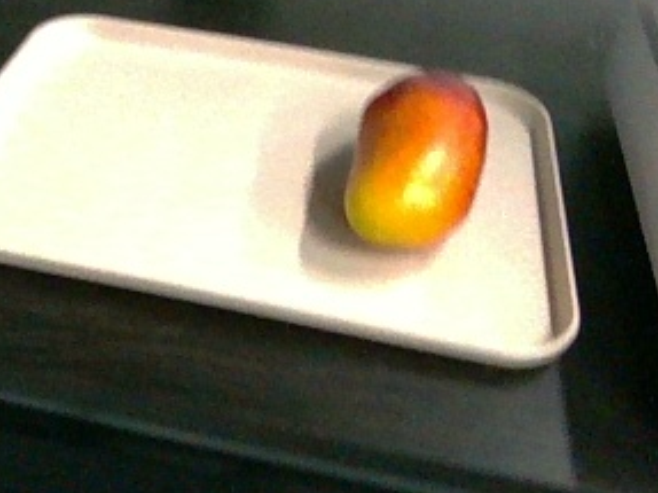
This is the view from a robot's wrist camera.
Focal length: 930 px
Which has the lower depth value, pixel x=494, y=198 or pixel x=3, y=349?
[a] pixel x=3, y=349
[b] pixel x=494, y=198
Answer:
[a]
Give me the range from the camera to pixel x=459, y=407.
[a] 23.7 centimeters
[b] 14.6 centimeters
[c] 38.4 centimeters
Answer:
[c]
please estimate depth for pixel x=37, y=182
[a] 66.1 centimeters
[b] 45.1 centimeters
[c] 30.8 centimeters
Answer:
[b]
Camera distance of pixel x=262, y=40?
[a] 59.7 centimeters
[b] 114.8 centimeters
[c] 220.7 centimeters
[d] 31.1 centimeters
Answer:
[a]
